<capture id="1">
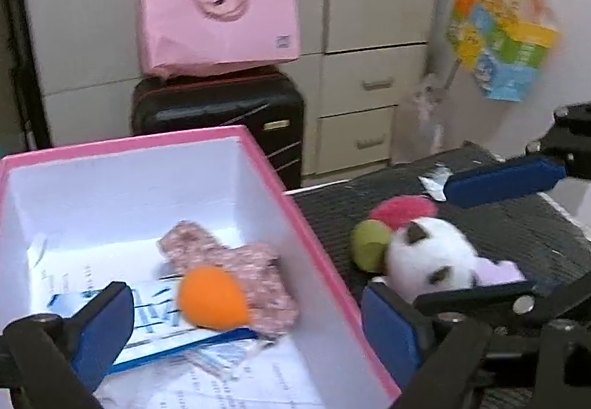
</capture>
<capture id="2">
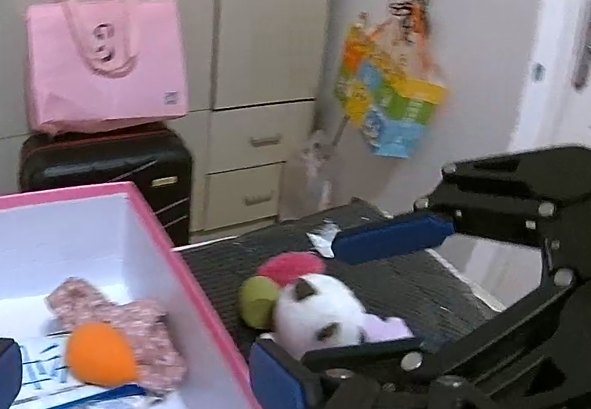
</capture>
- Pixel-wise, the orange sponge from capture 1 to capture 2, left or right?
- left
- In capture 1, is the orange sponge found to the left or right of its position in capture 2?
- right
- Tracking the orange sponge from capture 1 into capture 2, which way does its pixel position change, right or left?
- left
